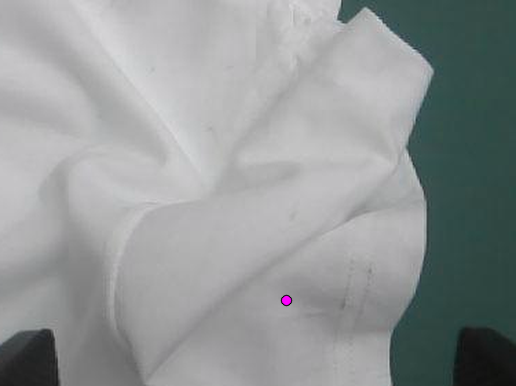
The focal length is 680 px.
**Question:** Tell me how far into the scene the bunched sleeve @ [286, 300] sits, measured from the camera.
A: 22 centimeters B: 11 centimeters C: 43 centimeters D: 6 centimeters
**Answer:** A: 22 centimeters

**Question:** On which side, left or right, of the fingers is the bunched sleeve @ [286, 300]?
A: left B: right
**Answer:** B: right

